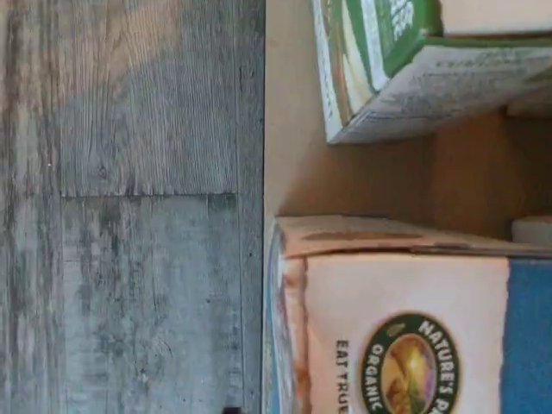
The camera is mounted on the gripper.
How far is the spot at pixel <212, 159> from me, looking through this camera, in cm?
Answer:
38.9 cm.
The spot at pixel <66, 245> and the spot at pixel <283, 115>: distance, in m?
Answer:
0.200 m.
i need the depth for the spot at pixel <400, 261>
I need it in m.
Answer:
0.108 m.
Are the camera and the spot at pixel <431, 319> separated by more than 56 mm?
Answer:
Yes.
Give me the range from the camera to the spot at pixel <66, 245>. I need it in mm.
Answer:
392 mm.
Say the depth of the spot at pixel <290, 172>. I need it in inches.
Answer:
12.2 in.
